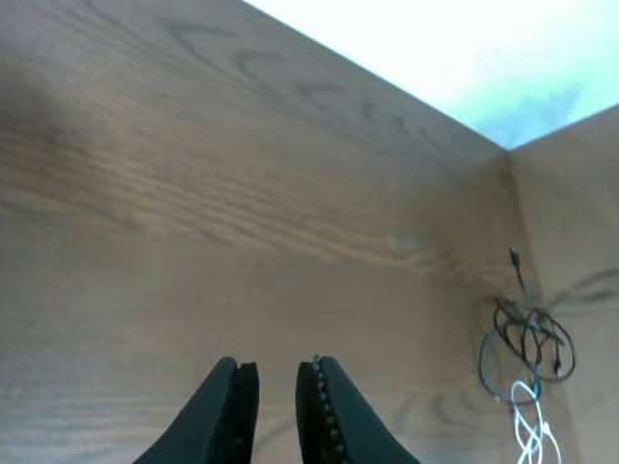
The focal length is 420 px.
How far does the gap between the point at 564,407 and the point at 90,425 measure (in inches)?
36.37

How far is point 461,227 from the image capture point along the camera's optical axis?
2.630ft

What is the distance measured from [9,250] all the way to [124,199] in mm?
104

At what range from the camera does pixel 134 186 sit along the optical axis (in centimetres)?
38.7

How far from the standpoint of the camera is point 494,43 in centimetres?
71.2

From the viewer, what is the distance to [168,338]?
1.214ft

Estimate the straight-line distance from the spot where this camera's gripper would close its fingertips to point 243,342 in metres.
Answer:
0.341

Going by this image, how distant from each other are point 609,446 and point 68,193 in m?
1.038

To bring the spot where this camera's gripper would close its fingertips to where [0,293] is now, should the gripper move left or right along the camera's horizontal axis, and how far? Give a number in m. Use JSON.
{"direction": "left", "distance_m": 0.221}

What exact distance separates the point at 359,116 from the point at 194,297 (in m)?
0.417

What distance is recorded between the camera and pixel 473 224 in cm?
84.0

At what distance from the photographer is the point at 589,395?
884 mm

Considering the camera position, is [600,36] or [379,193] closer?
[379,193]

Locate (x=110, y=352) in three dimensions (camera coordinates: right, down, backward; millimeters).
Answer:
(-165, 100, -334)

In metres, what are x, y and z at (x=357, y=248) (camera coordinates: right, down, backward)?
(0.065, 0.022, -0.584)

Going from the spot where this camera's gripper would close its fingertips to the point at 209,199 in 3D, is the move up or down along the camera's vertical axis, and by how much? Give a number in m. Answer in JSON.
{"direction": "up", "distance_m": 0.069}

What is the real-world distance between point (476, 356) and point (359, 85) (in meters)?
0.490

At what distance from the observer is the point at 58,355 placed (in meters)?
0.308

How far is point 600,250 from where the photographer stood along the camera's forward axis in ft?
2.975

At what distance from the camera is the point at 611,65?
80.1cm

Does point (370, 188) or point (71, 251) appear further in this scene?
point (370, 188)

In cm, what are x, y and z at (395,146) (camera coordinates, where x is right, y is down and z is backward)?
(14.4, -14.6, -72.4)

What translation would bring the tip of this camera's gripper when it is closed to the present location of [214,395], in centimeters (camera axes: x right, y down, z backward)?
(-0.9, -0.5, 2.2)

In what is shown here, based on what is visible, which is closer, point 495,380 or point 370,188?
point 370,188

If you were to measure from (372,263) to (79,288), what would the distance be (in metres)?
0.382

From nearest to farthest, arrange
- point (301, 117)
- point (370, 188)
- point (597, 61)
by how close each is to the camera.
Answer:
point (301, 117) < point (370, 188) < point (597, 61)

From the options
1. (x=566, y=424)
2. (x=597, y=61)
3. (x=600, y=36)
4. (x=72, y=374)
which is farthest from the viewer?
(x=566, y=424)
